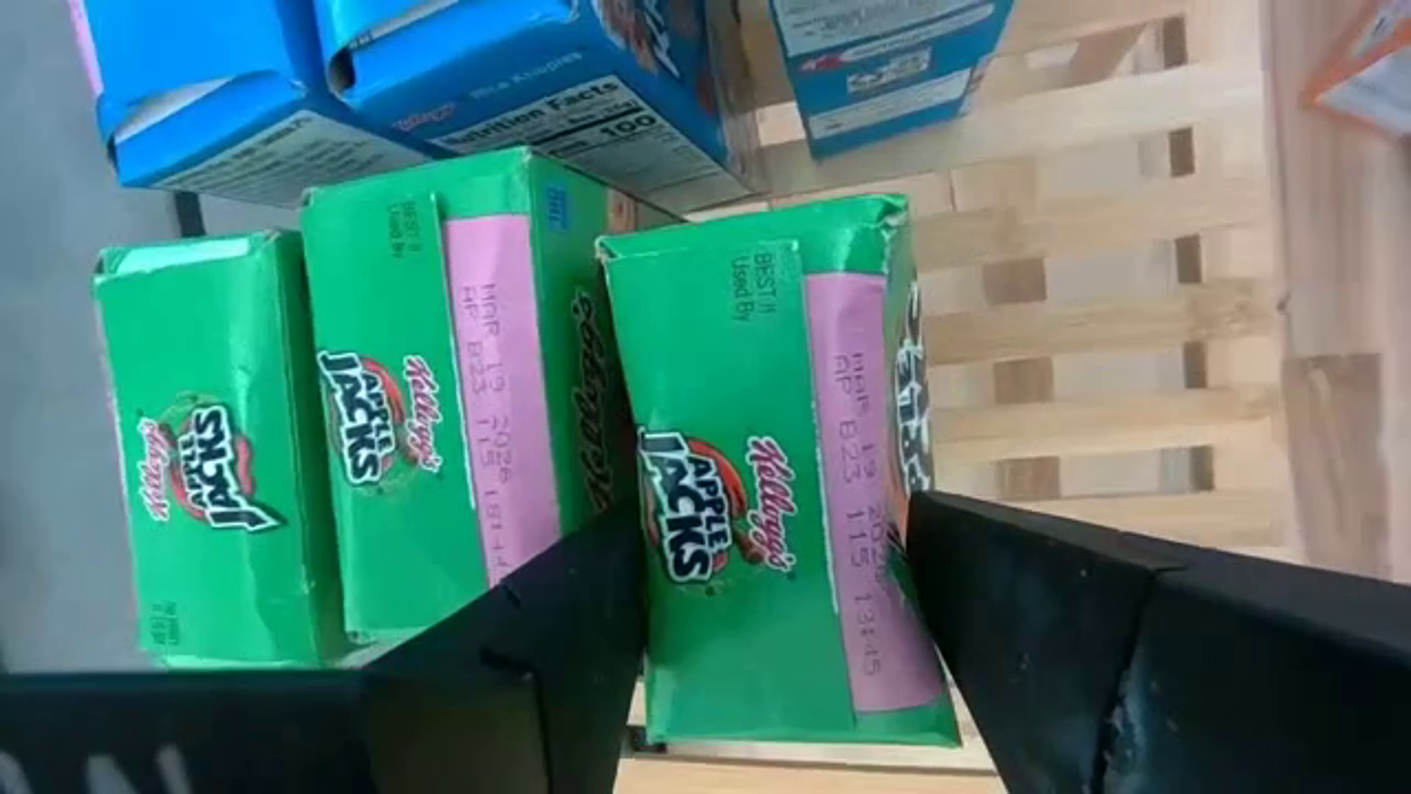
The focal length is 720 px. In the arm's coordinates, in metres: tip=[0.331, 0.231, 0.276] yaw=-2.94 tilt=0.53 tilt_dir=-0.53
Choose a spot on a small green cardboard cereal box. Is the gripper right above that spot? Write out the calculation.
Small green cardboard cereal box: pixel (766, 301)
Spot straight below the gripper: (778, 528)
Offset right in the picture ≈ 0.006 m
Offset up in the picture ≈ 0.033 m
Picture right, in the arm's axes = (cos(yaw), sin(yaw)) = (cos(-2.94), sin(-2.94)) = (-0.980, -0.200)
Picture up, in the arm's axes = (-sin(yaw), cos(yaw)) = (0.200, -0.980)
Move = offset right × picture right + offset up × picture up = 0.006 × (-0.980, -0.200) + 0.033 × (0.200, -0.980) = (0.001, -0.034) m
Goal = tip + move = (0.331, 0.231) + (0.001, -0.034) = (0.332, 0.197) m
Distance to move = √(0.001² + (-0.034)²) = 0.034 m
Lined up (within 0.02 m)? 0.034 ≥ 0.02, so no
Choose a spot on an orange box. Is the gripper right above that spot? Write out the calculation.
Orange box: pixel (1359, 87)
Spot straight below the gripper: (778, 528)
Offset right in the picture ≈ 0.157 m
Offset up in the picture ≈ 0.144 m
Picture right, in the arm's axes = (cos(yaw), sin(yaw)) = (cos(-2.94), sin(-2.94)) = (-0.980, -0.200)
Picture up, in the arm's axes = (-sin(yaw), cos(yaw)) = (0.200, -0.980)
Move = offset right × picture right + offset up × picture up = 0.157 × (-0.980, -0.200) + 0.144 × (0.200, -0.980) = (-0.125, -0.173) m
Goal = tip + move = (0.331, 0.231) + (-0.125, -0.173) = (0.206, 0.058) m
Distance to move = √((-0.125)² + (-0.173)²) = 0.213 m
Lined up (within 0.02 m)? 0.213 ≥ 0.02, so no
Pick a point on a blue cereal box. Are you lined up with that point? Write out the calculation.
Blue cereal box: pixel (885, 56)
Spot straight below the gripper: (778, 528)
Offset right in the picture ≈ 0.012 m
Offset up in the picture ≈ 0.081 m
Picture right, in the arm's axes = (cos(yaw), sin(yaw)) = (cos(-2.94), sin(-2.94)) = (-0.980, -0.200)
Picture up, in the arm's axes = (-sin(yaw), cos(yaw)) = (0.200, -0.980)
Move = offset right × picture right + offset up × picture up = 0.012 × (-0.980, -0.200) + 0.081 × (0.200, -0.980) = (0.004, -0.082) m
Goal = tip + move = (0.331, 0.231) + (0.004, -0.082) = (0.335, 0.149) m
Distance to move = √(0.004² + (-0.082)²) = 0.082 m
Lined up (within 0.02 m)? 0.082 ≥ 0.02, so no
